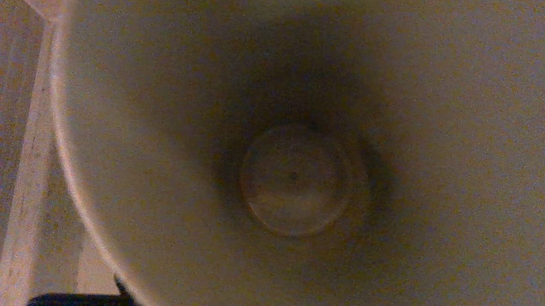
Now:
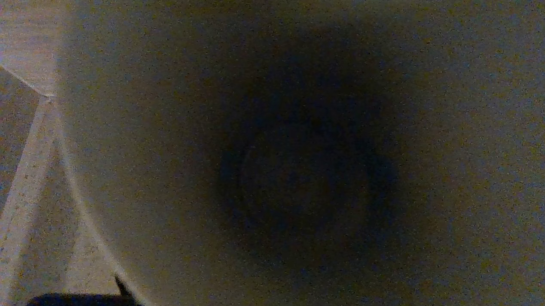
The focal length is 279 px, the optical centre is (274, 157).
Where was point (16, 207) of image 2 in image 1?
[40, 117]
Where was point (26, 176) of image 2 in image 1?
[44, 92]
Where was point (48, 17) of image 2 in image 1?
out of view
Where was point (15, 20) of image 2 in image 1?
out of view
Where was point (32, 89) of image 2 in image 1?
[39, 16]
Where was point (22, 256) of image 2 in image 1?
[51, 158]
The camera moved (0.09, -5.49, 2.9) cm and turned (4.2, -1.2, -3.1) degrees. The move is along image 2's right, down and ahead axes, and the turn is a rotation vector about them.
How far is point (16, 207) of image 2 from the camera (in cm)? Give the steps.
Match in image 1: (40, 117)
Lens distortion: small
Without the rotation = (40, 117) rotated by (-4.2, 1.2, 3.1) degrees = (54, 126)
Shift in y = 126 - 207 = -81 px
Pixels from centre = 126 - 157 = -31 px
Depth = (focal length * move down - pixels from centre * move ahead) / shift = (279 * (-5.49) - (-31) * 2.9) / (-81) = (-1531.71 - (-89.9)) / (-81) = -1441.81 / (-81) = 17.8 cm
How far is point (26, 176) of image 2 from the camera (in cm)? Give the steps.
Match in image 1: (44, 92)
Lens distortion: small
Without the rotation = (44, 92) rotated by (-4.2, 1.2, 3.1) degrees = (60, 102)
Shift in y = 102 - 176 = -74 px
Pixels from centre = 102 - 157 = -55 px
Depth = (focal length * move down - pixels from centre * move ahead) / shift = (279 * (-5.49) - (-55) * 2.9) / (-74) = (-1531.71 - (-159.5)) / (-74) = -1372.21 / (-74) = 18.5 cm
